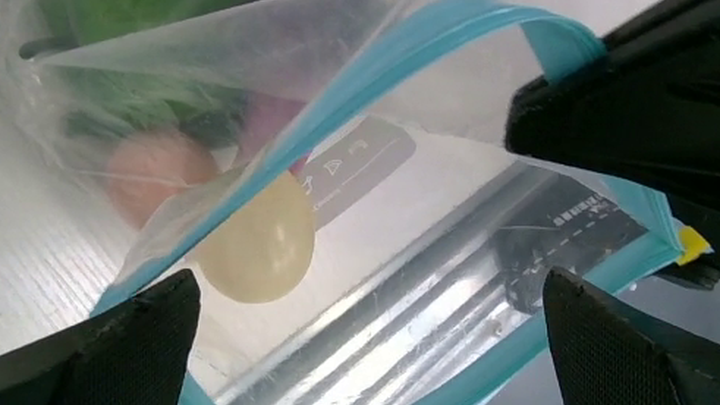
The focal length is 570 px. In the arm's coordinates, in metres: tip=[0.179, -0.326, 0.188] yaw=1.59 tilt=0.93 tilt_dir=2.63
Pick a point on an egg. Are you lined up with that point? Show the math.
Egg: pixel (151, 168)
Going straight down, the gripper lands at: (175, 212)
Gap right in the picture: about -0.012 m
Gap up in the picture: about 0.024 m
Picture right, in the arm's axes = (cos(yaw), sin(yaw)) = (cos(1.59), sin(1.59)) = (-0.019, 1.000)
Picture up, in the arm's axes = (-sin(yaw), cos(yaw)) = (-1.000, -0.019)
Move = gap right * picture right + gap up * picture up = -0.012 * (-0.019, 1.000) + 0.024 * (-1.000, -0.019) = (-0.024, -0.012) m
New position = tip + move = (0.179, -0.326) + (-0.024, -0.012) = (0.155, -0.338) m
Distance to move = sqrt((-0.024)^2 + (-0.012)^2) = 0.027 m
Lined up (within 0.02 m)? 0.027 >= 0.02, so no
